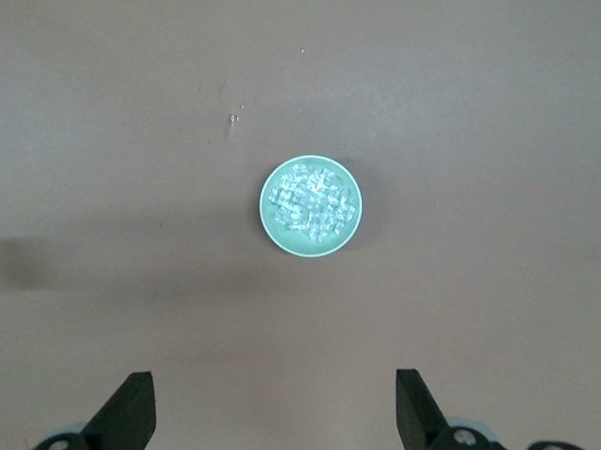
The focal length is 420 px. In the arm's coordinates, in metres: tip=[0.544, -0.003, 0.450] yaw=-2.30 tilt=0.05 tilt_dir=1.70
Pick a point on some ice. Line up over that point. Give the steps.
Ice: at (311, 204)
Spot straight below the gripper: (302, 220)
Gap right in the picture ≈ 0.015 m
Gap up in the picture ≈ 0.021 m
Picture right, in the arm's axes = (cos(yaw), sin(yaw)) = (cos(-2.30), sin(-2.30)) = (-0.666, -0.746)
Picture up, in the arm's axes = (-sin(yaw), cos(yaw)) = (0.746, -0.666)
Move = gap right × picture right + gap up × picture up = 0.015 × (-0.666, -0.746) + 0.021 × (0.746, -0.666) = (0.006, -0.025) m
Target = tip + move = (0.544, -0.003) + (0.006, -0.025) = (0.550, -0.028) m
Distance to move = √(0.006² + (-0.025)²) = 0.026 m
Lined up before the move (within 0.02 m)? 0.026 ≥ 0.02, so no
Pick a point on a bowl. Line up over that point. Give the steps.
Bowl: at (273, 228)
Spot straight below the gripper: (302, 220)
Gap right in the picture ≈ -0.039 m
Gap up in the picture ≈ -0.011 m
Picture right, in the arm's axes = (cos(yaw), sin(yaw)) = (cos(-2.30), sin(-2.30)) = (-0.666, -0.746)
Picture up, in the arm's axes = (-sin(yaw), cos(yaw)) = (0.746, -0.666)
Move = gap right × picture right + gap up × picture up = -0.039 × (-0.666, -0.746) + (-0.011) × (0.746, -0.666) = (0.018, 0.036) m
Target = tip + move = (0.544, -0.003) + (0.018, 0.036) = (0.562, 0.033) m
Distance to move = √(0.018² + 0.036²) = 0.040 m
Lined up before the move (within 0.02 m)? 0.040 ≥ 0.02, so no
